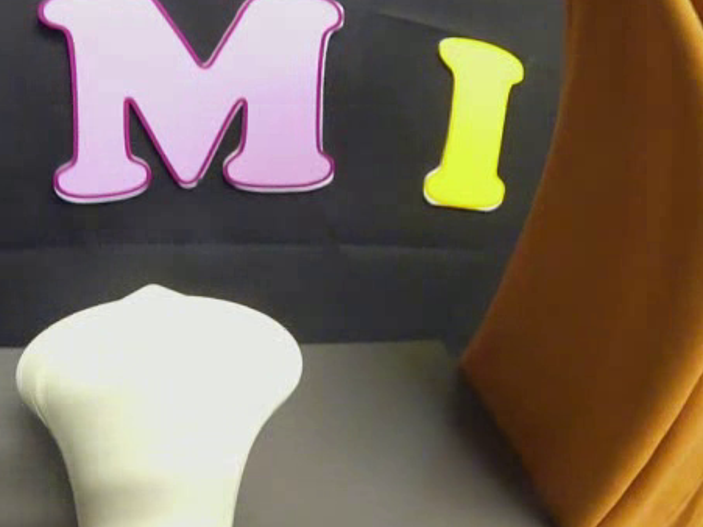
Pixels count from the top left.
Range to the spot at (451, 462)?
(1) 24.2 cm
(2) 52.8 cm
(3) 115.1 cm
(1) 24.2 cm

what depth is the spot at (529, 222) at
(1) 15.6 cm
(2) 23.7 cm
(2) 23.7 cm

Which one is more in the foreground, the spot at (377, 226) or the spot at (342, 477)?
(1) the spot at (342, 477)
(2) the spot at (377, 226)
(1) the spot at (342, 477)

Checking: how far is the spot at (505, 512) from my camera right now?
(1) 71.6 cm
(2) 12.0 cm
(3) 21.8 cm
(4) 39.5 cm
(3) 21.8 cm

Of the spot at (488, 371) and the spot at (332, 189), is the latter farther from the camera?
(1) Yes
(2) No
(1) Yes

